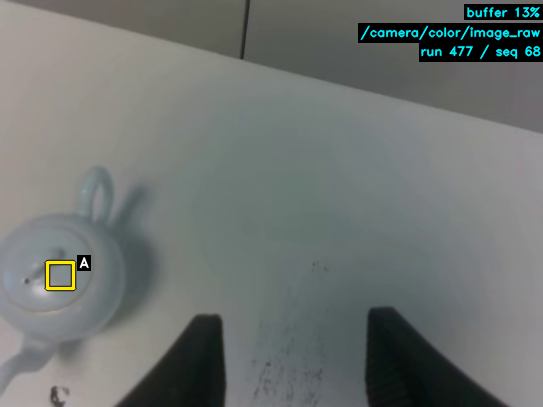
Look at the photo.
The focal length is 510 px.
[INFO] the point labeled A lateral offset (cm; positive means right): -11.2
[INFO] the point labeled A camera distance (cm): 26.4
